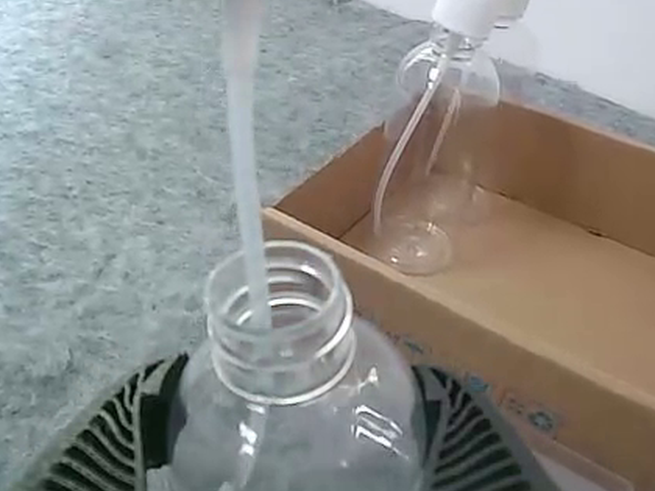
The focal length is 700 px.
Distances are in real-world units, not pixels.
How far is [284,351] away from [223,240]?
21.1 cm

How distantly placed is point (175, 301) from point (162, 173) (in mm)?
93

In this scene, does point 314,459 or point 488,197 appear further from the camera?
point 488,197

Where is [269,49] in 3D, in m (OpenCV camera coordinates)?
(-0.040, -0.135, 0.479)

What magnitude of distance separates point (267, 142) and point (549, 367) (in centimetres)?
22.4

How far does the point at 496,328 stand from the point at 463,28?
0.108 metres

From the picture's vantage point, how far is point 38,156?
1.170 ft

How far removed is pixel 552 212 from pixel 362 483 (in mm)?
266

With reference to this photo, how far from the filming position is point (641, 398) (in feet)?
0.650

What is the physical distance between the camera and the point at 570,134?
1.075ft

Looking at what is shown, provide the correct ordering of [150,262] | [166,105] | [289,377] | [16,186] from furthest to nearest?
[166,105]
[16,186]
[150,262]
[289,377]

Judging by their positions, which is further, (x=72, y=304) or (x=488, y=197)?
(x=488, y=197)

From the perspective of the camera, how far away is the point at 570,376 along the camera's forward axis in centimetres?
20.5

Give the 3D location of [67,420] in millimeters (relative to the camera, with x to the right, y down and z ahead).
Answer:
(-88, 59, 239)

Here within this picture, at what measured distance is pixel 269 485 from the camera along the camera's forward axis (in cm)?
11.6

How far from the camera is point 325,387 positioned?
0.115m

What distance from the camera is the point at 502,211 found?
1.159 ft

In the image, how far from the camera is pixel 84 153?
36.3cm

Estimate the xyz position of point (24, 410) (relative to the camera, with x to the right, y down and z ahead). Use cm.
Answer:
(-10.3, 5.6, 24.1)

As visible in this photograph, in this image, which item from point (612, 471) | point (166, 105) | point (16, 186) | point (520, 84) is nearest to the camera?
point (612, 471)

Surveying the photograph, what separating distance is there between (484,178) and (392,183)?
6.0cm

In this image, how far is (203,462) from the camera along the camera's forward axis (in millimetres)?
118
